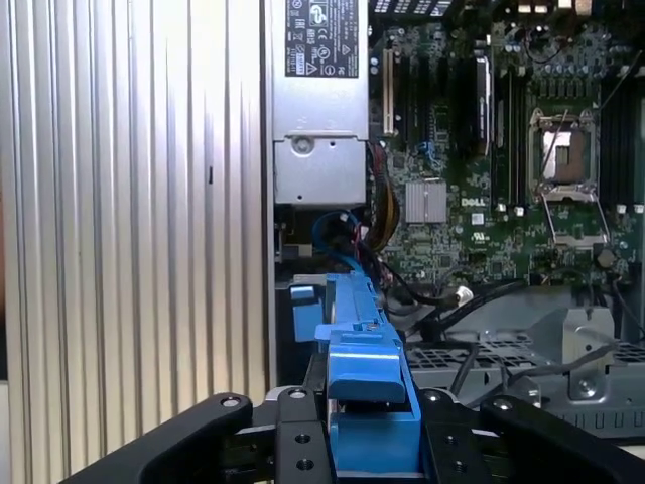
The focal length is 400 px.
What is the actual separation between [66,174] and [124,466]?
0.429 m

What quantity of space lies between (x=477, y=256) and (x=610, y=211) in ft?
0.516

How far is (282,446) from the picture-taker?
8.8 centimetres

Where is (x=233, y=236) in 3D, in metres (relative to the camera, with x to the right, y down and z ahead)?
(-0.098, -0.011, 0.433)

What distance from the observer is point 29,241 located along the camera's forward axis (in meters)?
0.423

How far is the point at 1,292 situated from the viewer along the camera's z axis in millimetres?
431

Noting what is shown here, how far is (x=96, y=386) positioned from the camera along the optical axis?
1.410 ft

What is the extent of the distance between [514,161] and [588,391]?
0.760ft

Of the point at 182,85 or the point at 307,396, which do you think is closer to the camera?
the point at 307,396

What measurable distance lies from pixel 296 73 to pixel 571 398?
1.202 ft

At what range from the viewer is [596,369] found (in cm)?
36.1

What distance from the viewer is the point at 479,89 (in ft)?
1.144

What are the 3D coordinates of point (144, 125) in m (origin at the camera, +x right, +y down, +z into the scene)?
(-0.191, -0.129, 0.423)

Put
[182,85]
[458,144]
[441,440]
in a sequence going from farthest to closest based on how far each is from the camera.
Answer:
[182,85], [458,144], [441,440]

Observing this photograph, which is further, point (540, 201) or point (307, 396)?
point (540, 201)

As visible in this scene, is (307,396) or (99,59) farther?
(99,59)

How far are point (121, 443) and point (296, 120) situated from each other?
1.316 feet

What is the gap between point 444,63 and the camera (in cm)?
41.2

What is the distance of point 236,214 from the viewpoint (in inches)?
17.02

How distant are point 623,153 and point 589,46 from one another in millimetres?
121

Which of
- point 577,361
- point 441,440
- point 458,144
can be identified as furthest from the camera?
point 458,144

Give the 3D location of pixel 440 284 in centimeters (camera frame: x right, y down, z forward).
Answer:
(12.7, 4.1, 42.9)

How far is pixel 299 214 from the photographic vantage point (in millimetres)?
359
